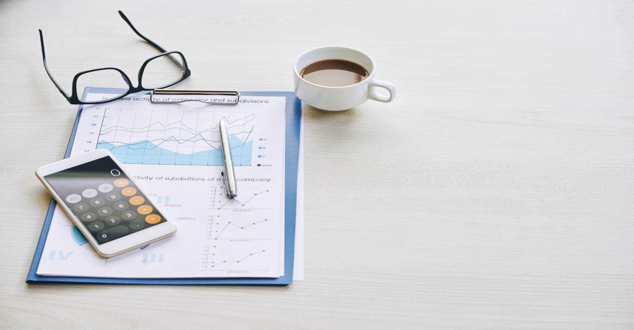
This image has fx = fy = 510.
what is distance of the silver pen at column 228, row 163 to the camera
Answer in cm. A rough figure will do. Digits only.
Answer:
48
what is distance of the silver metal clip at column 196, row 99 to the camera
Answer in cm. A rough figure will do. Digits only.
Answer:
55
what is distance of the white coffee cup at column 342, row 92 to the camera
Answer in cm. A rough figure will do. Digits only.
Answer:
51
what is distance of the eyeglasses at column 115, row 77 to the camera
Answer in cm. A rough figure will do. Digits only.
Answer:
59
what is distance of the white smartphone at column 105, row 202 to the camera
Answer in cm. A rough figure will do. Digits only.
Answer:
45
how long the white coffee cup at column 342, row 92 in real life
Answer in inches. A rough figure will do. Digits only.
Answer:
4
